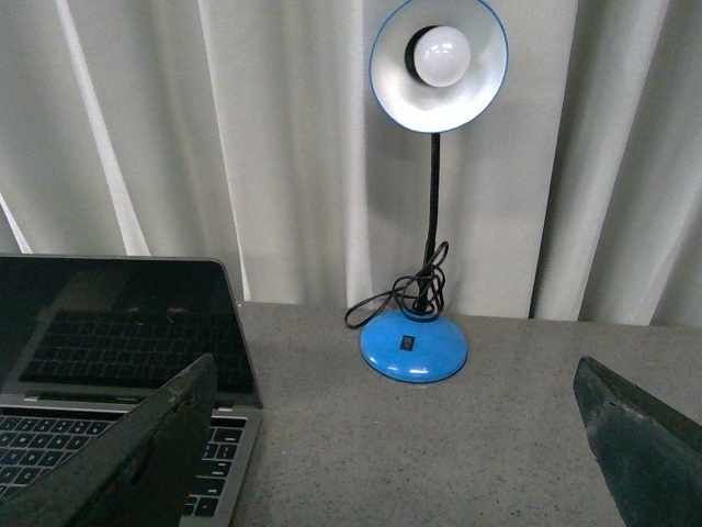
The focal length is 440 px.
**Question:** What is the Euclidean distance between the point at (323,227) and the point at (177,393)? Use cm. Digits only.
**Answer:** 56.9

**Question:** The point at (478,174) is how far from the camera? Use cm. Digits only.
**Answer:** 53.7

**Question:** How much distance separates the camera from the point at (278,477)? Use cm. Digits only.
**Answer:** 41.4

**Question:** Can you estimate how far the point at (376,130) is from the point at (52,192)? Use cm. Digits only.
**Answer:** 49.3

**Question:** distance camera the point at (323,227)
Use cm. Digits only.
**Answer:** 64.4

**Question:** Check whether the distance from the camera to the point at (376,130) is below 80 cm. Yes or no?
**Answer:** yes

